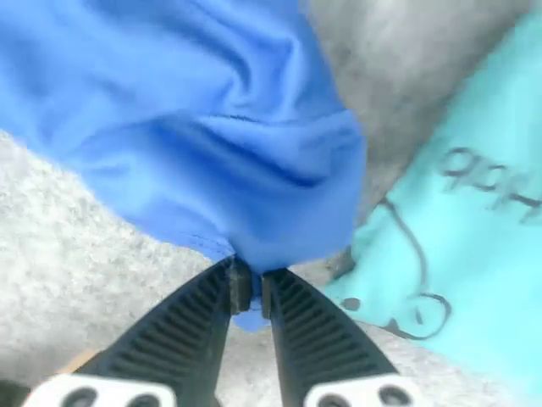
For the point at x=521, y=39 and the point at x=24, y=103, whose distance to the camera is larger? Tell me briefly.
The point at x=24, y=103 is deeper.
Compared with the point at x=502, y=353, is the point at x=386, y=44 farther from the camera? (yes/no)
No
Please report the distance between the lens and the point at x=395, y=17. Tell me briefly.
The point at x=395, y=17 sits about 15.8cm away.
Can you measure the point at x=502, y=353 to the teal shirt at x=457, y=212? Tell me briefly.
About 8.6cm apart.
Less than 10cm from the camera: is that where the teal shirt at x=457, y=212 is? (yes/no)
No
What's the depth of the point at x=344, y=287 in this frame? Tell me briefly.
The point at x=344, y=287 sits about 18.9cm away.
Estimate depth: the point at x=296, y=352. Tell me briefly.
Depth: 8.9cm.
